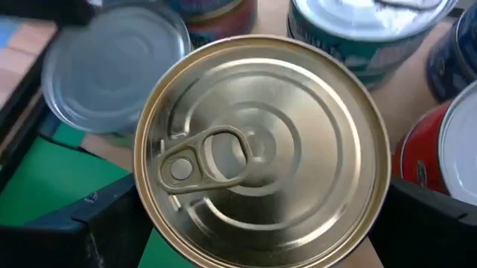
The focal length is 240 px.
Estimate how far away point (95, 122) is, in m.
0.137
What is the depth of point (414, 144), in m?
0.128
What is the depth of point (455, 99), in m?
0.111
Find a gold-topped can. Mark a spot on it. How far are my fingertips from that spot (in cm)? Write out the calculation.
Where the fingertips would meet: at (262, 175), depth: about 10.9 cm
Gold-topped can: at (261, 149), depth: about 8.6 cm
Ahead = object depth - fingertip depth = 8.6 - 10.9 = -2.3 cm
Right of the fingertips: about -0.3 cm
Down from the fingertips: about -1.3 cm
Straight-line distance = sqrt(ahead^2 + right^2 + down^2) = sqrt((-2.3)^2 + (-0.3)^2 + (-1.3)^2) = 2.7 cm
